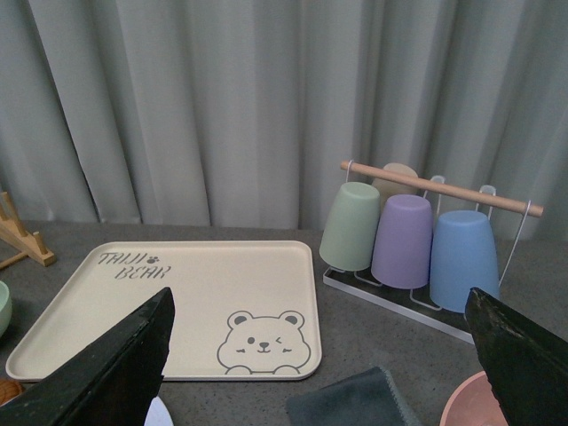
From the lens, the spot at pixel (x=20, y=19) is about 52.7cm away.
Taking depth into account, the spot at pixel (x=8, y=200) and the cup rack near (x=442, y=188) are 67.2cm apart.
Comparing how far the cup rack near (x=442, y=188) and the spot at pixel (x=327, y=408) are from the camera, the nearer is the spot at pixel (x=327, y=408).
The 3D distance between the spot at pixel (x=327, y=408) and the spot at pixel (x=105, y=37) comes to 60.7cm.
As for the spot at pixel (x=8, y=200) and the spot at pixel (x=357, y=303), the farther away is the spot at pixel (x=8, y=200).
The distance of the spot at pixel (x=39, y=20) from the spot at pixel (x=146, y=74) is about 16.0cm.
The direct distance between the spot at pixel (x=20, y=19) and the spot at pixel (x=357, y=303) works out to 65.5cm.
